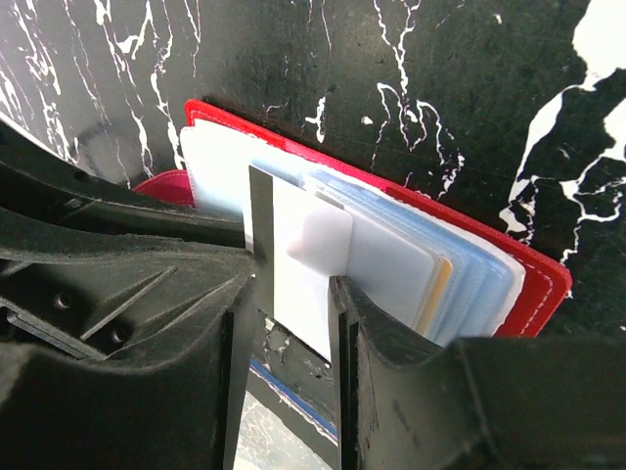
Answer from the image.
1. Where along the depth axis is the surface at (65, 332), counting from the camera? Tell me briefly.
The scene depth at the surface at (65, 332) is 15.3 cm.
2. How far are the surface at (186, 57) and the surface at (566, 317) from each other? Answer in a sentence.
From the surface at (186, 57) to the surface at (566, 317) it is 16.8 cm.
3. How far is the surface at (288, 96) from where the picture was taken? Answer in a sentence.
The distance between the lens and the surface at (288, 96) is 13.5 cm.
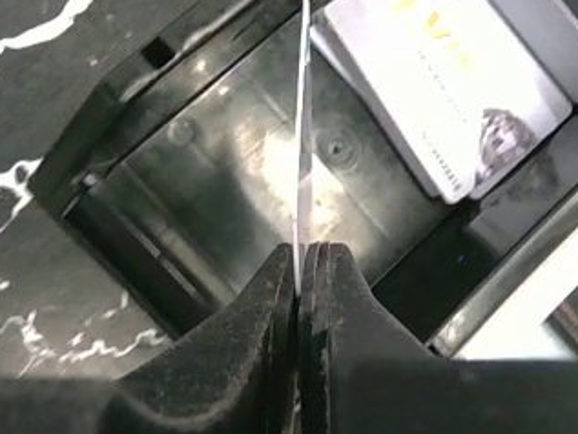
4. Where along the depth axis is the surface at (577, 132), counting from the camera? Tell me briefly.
The scene depth at the surface at (577, 132) is 24.8 cm.
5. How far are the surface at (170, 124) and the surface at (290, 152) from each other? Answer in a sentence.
From the surface at (170, 124) to the surface at (290, 152) it is 4.5 cm.
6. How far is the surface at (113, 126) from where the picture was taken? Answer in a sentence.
The distance between the lens and the surface at (113, 126) is 20.2 cm.
